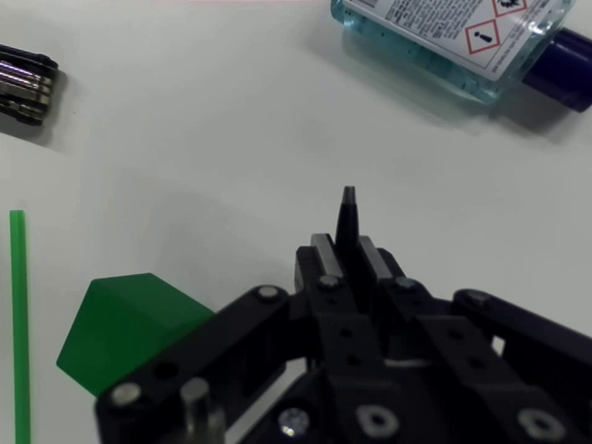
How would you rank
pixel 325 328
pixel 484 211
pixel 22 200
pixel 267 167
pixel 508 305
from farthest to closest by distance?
pixel 22 200
pixel 267 167
pixel 484 211
pixel 508 305
pixel 325 328

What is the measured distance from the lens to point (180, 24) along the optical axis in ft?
0.809

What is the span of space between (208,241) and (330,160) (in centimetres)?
8.1

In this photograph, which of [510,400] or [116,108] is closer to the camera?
[510,400]

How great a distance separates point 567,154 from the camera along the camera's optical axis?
0.638ft

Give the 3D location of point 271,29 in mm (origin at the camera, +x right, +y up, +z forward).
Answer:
(-14, 106, 232)

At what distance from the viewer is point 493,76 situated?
0.176 m

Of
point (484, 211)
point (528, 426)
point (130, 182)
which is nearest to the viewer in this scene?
point (528, 426)

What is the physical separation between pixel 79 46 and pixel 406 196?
22.8 cm

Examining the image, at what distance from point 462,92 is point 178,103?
0.499 feet

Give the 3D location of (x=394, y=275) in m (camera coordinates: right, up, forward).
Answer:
(0.032, -0.018, 0.141)

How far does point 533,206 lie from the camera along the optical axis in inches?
7.74

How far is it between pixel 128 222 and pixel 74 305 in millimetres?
67

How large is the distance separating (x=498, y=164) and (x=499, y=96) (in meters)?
0.032

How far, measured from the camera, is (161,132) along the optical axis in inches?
9.73

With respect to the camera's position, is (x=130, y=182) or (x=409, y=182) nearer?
(x=409, y=182)

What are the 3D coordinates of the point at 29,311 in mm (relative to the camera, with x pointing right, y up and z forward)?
(-180, -61, 267)

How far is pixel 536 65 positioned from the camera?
177mm

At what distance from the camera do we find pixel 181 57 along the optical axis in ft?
0.805

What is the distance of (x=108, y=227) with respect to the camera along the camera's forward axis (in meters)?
0.254

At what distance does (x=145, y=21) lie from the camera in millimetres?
253

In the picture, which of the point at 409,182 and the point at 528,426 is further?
the point at 409,182
